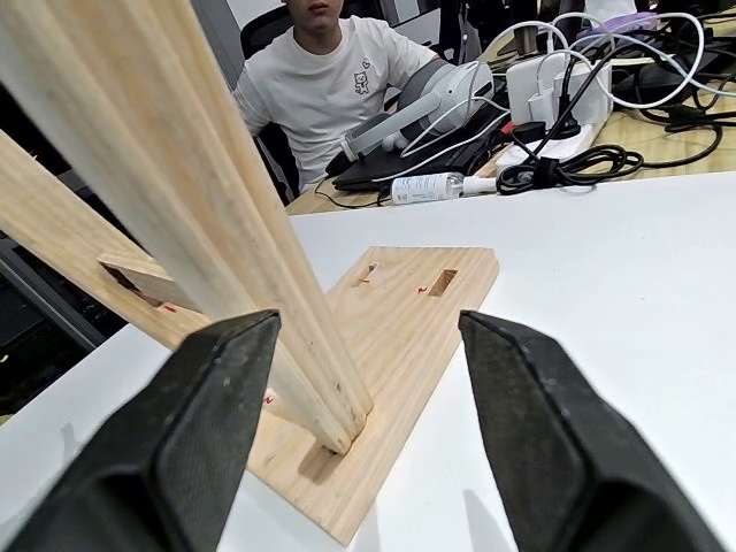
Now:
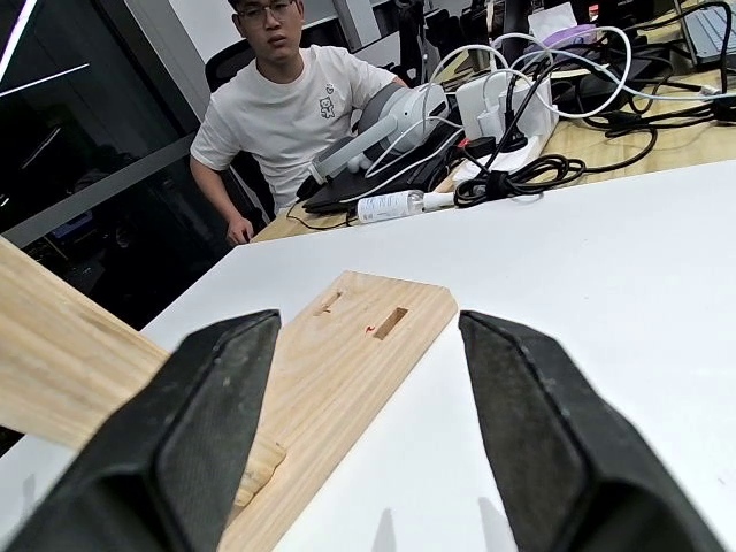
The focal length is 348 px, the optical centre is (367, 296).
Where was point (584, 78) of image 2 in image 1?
[645, 68]
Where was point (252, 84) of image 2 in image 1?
[287, 53]
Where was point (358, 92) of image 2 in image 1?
[395, 69]
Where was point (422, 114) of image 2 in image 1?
[468, 93]
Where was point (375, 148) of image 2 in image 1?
[413, 127]
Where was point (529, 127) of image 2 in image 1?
[583, 114]
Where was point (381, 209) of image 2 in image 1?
[417, 191]
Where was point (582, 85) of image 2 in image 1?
[642, 75]
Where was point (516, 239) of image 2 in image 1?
[565, 231]
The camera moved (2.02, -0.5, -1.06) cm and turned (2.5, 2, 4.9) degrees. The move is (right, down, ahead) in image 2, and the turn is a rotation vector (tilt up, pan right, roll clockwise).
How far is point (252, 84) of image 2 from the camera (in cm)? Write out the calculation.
In image 1: (287, 53)
Lens distortion: small
Without the rotation = (287, 53) rotated by (-2.5, -2, -4.9) degrees = (257, 81)
Disparity in x = 257 - 252 = 5 px, too small to triangulate
Estimated depth ≈ 107.1 cm
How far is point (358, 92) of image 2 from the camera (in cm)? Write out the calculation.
In image 1: (395, 69)
Lens distortion: small
Without the rotation = (395, 69) rotated by (-2.5, -2, -4.9) degrees = (364, 89)
Disparity in x = 364 - 358 = 6 px, too small to triangulate
Estimated depth ≈ 114.9 cm
